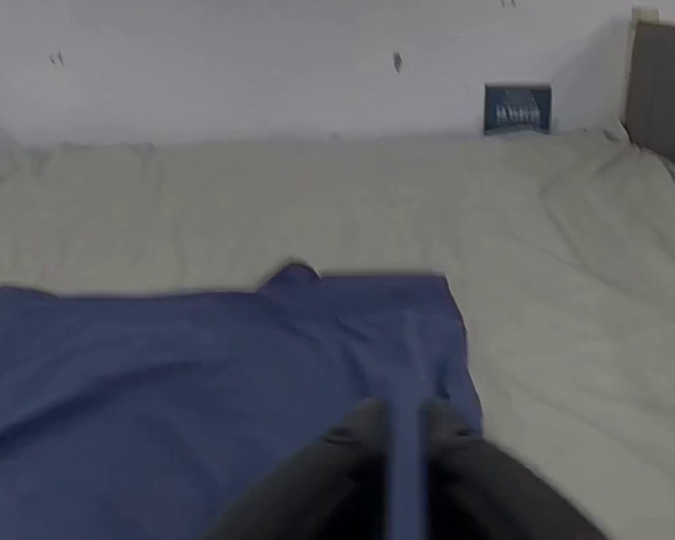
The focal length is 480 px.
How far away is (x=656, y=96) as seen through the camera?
802mm

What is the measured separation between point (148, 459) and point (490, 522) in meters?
0.370

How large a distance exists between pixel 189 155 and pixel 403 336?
30.90 inches

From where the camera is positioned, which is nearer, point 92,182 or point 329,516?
point 329,516

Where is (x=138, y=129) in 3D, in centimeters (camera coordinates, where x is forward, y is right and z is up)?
(123.3, -57.0, 37.1)

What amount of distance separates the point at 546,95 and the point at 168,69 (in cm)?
99.5

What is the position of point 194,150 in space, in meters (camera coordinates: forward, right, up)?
(1.083, -0.347, 0.272)

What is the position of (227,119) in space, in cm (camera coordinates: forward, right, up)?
(119.4, -29.9, 38.4)

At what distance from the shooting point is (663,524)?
0.854ft

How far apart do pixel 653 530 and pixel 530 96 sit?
106.9 centimetres

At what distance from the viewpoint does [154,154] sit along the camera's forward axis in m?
1.066

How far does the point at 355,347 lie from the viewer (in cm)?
45.7

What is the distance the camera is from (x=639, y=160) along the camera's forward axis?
79.6 centimetres

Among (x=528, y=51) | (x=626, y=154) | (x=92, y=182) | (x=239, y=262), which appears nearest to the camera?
(x=239, y=262)

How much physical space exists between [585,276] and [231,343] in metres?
0.408

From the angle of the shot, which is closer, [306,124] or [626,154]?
[626,154]

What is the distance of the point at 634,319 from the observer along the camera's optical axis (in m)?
0.434

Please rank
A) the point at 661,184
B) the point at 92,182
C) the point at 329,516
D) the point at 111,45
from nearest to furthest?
1. the point at 329,516
2. the point at 661,184
3. the point at 92,182
4. the point at 111,45

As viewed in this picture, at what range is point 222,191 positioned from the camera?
84.1 centimetres

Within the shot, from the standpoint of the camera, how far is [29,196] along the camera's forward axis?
0.885 m

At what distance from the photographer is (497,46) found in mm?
1021

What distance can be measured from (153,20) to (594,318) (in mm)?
1201
